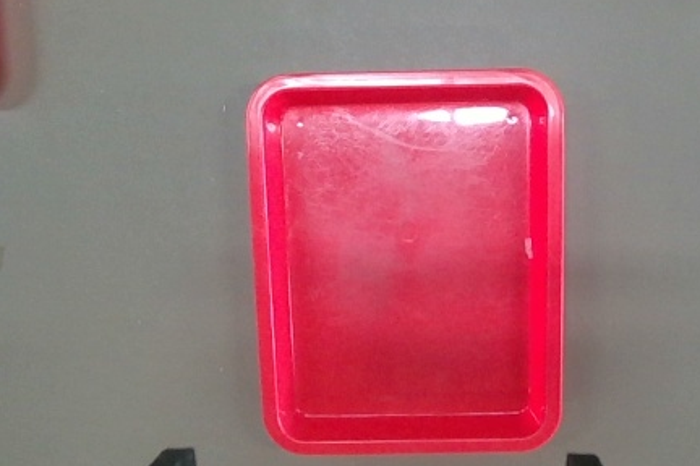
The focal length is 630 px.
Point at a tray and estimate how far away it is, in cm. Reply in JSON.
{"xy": [409, 261], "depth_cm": 56.7}
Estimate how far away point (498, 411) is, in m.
0.583
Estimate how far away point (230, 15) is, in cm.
54.4
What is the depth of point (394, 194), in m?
0.560
